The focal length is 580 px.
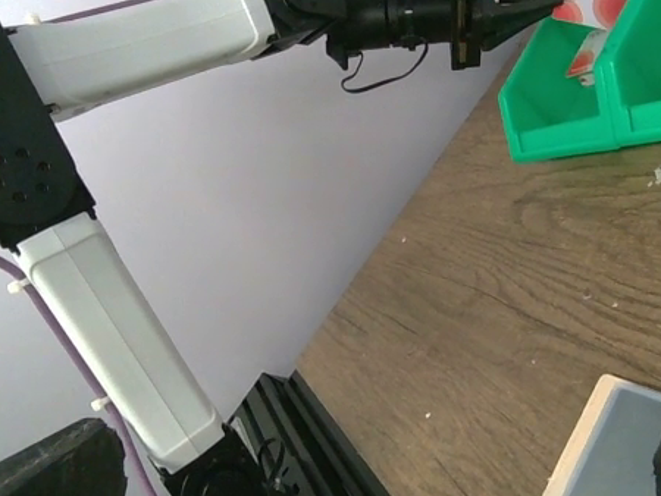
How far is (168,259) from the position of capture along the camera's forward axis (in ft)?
2.38

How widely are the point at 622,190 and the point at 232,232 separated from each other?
469 mm

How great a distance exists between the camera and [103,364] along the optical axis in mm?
402

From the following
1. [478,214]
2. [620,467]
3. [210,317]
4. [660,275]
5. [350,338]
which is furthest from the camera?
[210,317]

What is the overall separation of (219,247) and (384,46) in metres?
0.34

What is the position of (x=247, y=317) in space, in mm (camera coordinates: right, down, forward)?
(-109, 93, 774)

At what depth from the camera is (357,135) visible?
0.77 metres

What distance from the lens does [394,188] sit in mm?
804

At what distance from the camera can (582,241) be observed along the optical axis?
450 mm

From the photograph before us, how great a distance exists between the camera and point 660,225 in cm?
39.7

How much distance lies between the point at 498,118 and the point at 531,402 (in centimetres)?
39.2

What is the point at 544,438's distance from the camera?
374 millimetres

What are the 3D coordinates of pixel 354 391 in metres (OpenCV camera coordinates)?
(0.026, 0.147, 0.589)

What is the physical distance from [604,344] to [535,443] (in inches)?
3.28

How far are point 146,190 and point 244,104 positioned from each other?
15.7 centimetres

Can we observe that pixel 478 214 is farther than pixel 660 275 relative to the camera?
Yes

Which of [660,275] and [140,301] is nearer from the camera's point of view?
[660,275]

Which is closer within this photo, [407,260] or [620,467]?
[620,467]

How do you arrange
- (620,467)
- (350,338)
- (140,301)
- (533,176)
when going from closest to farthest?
(620,467) < (140,301) < (533,176) < (350,338)

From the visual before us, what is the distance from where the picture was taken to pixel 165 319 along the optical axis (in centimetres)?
74.0

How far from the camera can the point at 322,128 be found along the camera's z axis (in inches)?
29.81

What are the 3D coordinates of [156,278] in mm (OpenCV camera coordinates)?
(-213, 37, 726)

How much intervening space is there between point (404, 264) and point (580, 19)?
0.31 meters
